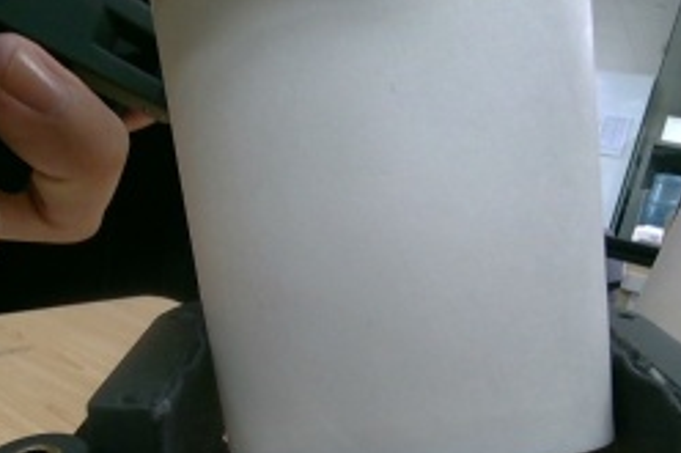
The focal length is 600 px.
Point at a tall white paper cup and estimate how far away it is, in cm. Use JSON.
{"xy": [383, 100], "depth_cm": 6.6}
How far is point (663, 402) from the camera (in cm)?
7.2
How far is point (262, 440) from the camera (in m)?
0.075
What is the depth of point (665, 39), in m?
2.594
